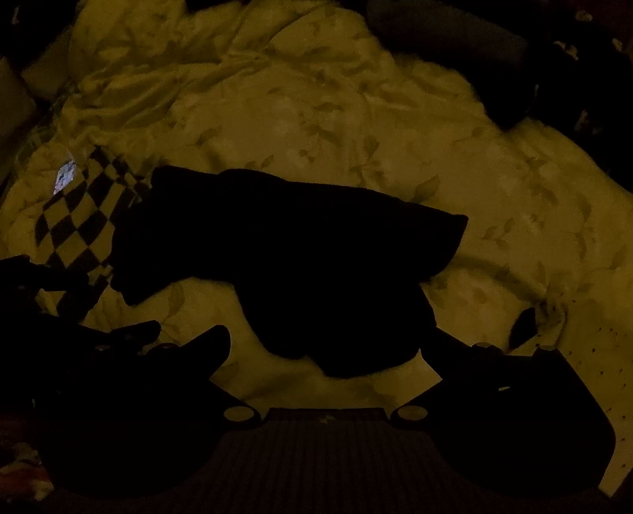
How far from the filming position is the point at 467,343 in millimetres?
268

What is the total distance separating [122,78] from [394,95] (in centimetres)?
54.3

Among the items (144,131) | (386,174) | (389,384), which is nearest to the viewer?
(389,384)

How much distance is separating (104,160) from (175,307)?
0.359 m

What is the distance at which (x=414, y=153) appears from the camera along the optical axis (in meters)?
0.335

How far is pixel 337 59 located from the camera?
408 mm

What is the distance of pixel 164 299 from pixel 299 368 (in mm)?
163

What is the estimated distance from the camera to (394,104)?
0.402 m

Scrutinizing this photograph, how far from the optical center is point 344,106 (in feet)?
1.260

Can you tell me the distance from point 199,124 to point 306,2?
320mm

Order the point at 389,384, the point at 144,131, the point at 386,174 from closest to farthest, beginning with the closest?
the point at 389,384 < the point at 386,174 < the point at 144,131

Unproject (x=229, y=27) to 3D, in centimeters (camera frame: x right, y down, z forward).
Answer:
(-17.0, -42.0, 40.4)

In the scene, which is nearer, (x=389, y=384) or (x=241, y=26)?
(x=389, y=384)

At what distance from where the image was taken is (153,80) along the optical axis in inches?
16.83

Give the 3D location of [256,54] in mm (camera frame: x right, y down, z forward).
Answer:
(-117, -359, 429)

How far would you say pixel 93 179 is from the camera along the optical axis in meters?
0.394

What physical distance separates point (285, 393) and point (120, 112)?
59.4 cm

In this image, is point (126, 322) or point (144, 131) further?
point (144, 131)

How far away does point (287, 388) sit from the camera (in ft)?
0.874

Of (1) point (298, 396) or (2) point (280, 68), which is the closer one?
(1) point (298, 396)

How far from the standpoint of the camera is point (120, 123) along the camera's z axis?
45.4 cm

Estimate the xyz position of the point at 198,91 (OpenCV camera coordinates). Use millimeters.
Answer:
(-219, -292, 435)

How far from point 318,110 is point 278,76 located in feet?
0.366
